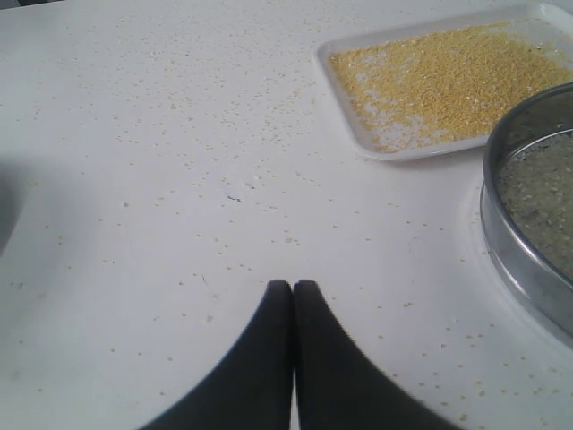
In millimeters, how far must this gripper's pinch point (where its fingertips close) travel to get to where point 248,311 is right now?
142

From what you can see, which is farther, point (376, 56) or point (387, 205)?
point (376, 56)

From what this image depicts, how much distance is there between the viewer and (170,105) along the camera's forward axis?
41.5cm

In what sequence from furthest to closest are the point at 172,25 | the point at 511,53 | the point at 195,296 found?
the point at 172,25 > the point at 511,53 > the point at 195,296

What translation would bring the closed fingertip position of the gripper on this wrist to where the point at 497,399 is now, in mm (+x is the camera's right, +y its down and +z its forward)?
(98, 64, 91)

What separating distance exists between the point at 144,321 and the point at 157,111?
217 mm

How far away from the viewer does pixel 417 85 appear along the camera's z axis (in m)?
0.386

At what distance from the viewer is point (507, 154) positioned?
301 mm

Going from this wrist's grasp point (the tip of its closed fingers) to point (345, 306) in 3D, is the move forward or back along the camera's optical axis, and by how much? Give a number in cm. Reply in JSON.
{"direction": "forward", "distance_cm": 13.1}

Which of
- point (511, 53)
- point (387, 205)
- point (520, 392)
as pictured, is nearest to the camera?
point (520, 392)

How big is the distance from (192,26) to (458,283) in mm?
430

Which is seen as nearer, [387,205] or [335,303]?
[335,303]

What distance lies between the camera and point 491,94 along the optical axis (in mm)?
365

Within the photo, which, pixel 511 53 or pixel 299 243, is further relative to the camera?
pixel 511 53

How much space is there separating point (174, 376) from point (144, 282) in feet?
0.217

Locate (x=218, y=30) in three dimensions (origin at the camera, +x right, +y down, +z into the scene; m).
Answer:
(-0.078, -0.193, 0.518)

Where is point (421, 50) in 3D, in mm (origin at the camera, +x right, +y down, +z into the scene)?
(130, -138, 423)

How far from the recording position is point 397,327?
0.783 ft

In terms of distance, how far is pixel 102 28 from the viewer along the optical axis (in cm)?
55.4

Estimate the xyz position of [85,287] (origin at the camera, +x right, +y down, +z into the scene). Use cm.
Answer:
(-12.5, 5.8, 27.9)

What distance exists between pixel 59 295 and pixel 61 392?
0.209ft

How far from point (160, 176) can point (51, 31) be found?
352 mm

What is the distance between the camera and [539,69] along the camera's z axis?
38.2 cm

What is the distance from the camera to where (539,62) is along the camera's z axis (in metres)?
0.389

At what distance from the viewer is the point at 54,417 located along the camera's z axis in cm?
22.6

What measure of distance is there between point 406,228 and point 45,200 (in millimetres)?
267

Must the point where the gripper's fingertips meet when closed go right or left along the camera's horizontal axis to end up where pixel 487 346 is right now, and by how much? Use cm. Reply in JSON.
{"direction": "right", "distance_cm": 10.2}
